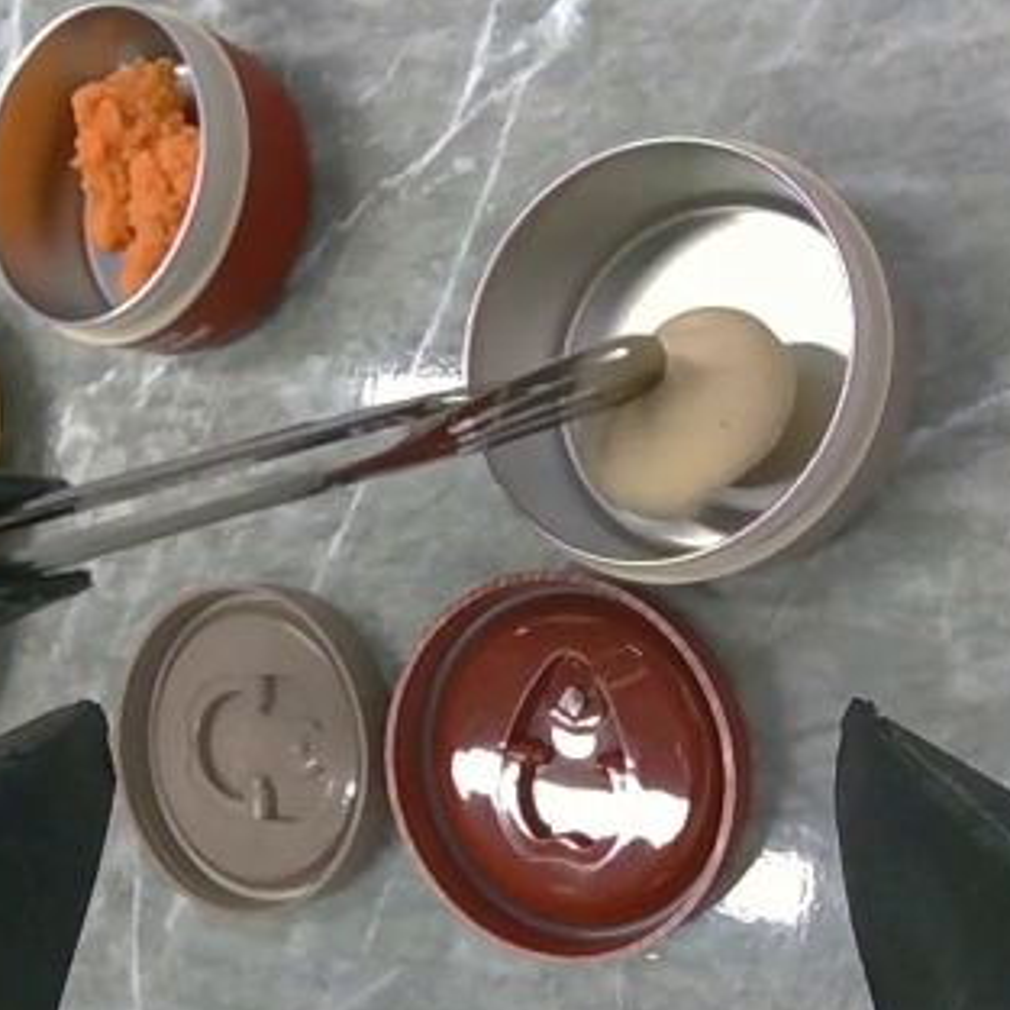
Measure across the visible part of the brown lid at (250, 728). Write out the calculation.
Real span ~ 11.5 cm
Edge pixels: (250, 588), (250, 908)
Span in the image = 908 - 588 = 320 px
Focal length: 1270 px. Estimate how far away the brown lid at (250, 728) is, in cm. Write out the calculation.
Distance from the camera = focal length * real span / span in the image = 1270 * 11.5 / 320 = 45.6 cm
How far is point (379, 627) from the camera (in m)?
0.433
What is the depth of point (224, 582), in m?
0.450
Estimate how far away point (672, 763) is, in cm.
36.8
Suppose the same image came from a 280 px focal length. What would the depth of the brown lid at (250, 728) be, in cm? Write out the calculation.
Distance from the camera = focal length * real span / span in the image = 280 * 11.5 / 320 = 10.1 cm
